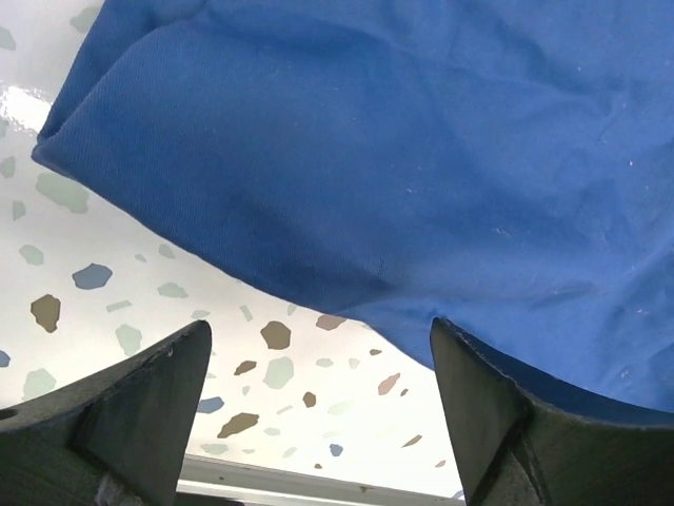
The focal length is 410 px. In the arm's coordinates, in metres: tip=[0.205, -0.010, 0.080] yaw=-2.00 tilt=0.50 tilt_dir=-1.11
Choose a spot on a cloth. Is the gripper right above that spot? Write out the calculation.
Cloth: at (394, 163)
Where the gripper would land: (288, 260)
Error right in the picture ≈ 0.056 m
Error up in the picture ≈ 0.040 m
Picture right, in the arm's axes = (cos(yaw), sin(yaw)) = (cos(-2.00), sin(-2.00)) = (-0.416, -0.909)
Picture up, in the arm's axes = (-sin(yaw), cos(yaw)) = (0.909, -0.416)
Move = error right × picture right + error up × picture up = 0.056 × (-0.416, -0.909) + 0.040 × (0.909, -0.416) = (0.013, -0.068) m
Goal = tip + move = (0.205, -0.010) + (0.013, -0.068) = (0.218, -0.078) m
Distance to move = √(0.013² + (-0.068)²) = 0.069 m
Lined up (within 0.02 m)? 0.069 ≥ 0.02, so no
